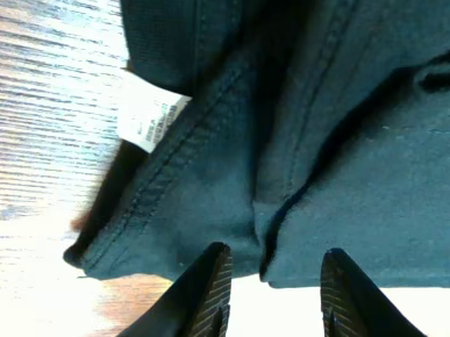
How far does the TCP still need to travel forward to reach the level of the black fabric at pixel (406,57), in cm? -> Approximately 2.7 cm.
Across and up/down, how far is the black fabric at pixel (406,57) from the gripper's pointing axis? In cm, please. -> Go 3.4 cm right and 4.5 cm up.
